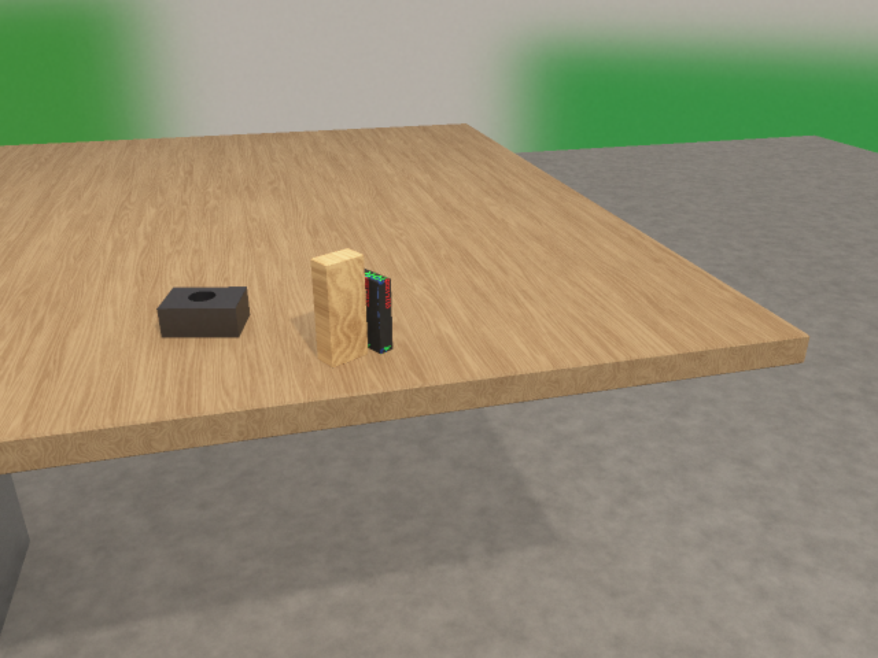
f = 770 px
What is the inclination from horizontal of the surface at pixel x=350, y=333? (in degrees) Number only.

90

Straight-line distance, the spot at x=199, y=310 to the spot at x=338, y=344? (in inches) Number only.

5.4

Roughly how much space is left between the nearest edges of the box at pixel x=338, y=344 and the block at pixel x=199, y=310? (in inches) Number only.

3.4

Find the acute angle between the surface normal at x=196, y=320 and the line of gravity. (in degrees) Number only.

90

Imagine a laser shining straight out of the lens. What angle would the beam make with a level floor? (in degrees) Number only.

25

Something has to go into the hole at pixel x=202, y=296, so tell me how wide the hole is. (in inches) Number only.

1.0

